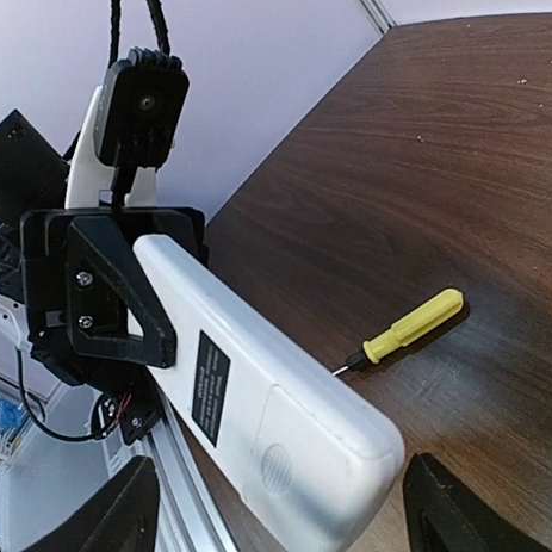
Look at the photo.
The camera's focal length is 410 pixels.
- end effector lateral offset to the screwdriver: Right 11.8 centimetres.
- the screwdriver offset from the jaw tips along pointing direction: 17.3 centimetres.
